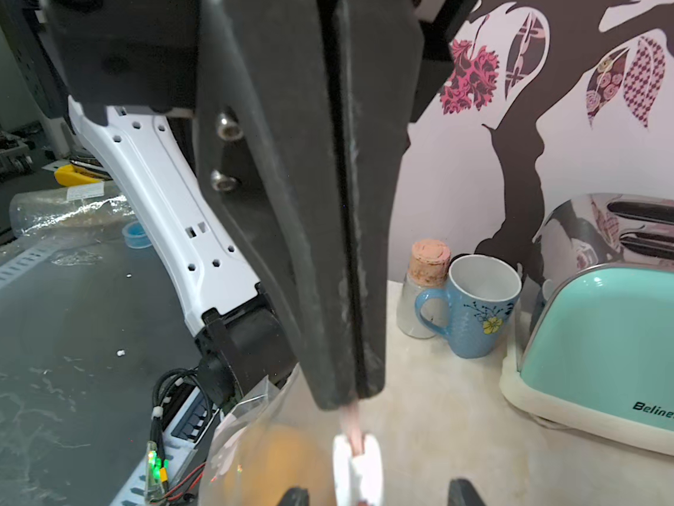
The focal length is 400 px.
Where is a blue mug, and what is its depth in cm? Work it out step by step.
Location: (473, 336)
Edges: (442, 335), (508, 265)
Apparent size = √((508 - 442)² + (335 - 265)²) = 96 px
Real size ≈ 11.1 cm
Distance from the camera = focal length × real size / apparent size = 400 × 11.1 / 96 = 46.2 cm
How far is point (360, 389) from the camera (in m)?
0.086
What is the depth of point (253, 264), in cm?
10.7
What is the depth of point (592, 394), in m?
0.400
